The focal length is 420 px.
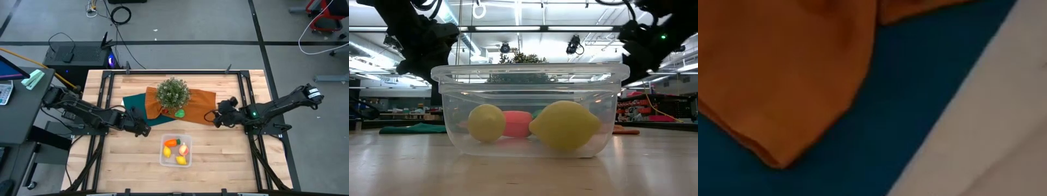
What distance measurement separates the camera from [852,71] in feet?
0.678

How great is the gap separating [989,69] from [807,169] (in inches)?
4.49

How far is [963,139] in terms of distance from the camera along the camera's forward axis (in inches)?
8.59

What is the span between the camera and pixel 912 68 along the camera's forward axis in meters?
0.225

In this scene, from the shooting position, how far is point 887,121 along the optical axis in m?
0.211

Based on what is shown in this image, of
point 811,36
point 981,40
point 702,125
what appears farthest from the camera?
point 981,40

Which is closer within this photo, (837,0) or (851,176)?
(851,176)

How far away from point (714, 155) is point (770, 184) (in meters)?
0.029

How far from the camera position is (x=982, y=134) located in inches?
8.72

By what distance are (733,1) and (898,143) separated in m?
0.104

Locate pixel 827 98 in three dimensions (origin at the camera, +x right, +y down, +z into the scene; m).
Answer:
(-0.022, 0.000, 0.203)

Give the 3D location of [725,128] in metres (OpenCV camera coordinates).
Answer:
(-0.068, 0.014, 0.191)

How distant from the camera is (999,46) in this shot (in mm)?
242

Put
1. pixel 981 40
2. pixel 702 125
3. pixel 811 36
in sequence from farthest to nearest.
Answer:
pixel 981 40, pixel 811 36, pixel 702 125

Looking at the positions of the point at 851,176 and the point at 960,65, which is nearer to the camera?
the point at 851,176

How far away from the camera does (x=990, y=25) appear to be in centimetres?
24.4

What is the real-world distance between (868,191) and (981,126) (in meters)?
0.071

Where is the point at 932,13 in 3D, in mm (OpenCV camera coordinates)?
(32, -45, 239)

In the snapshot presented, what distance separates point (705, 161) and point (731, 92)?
34 millimetres

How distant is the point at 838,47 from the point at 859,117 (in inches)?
1.43

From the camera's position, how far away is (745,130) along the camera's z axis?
0.620ft

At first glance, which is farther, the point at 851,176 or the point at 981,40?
the point at 981,40

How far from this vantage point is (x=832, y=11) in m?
0.219
